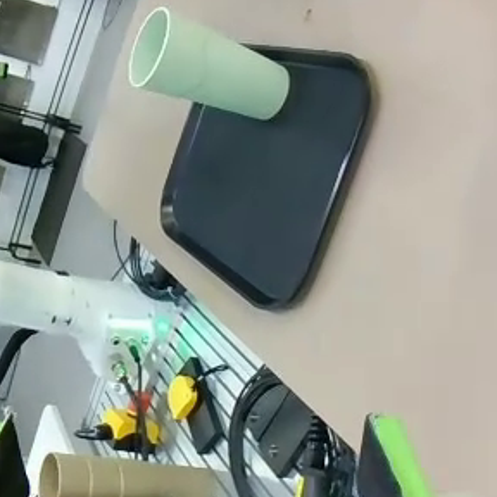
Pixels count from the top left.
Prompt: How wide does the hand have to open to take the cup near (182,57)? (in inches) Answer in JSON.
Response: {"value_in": 2.7}

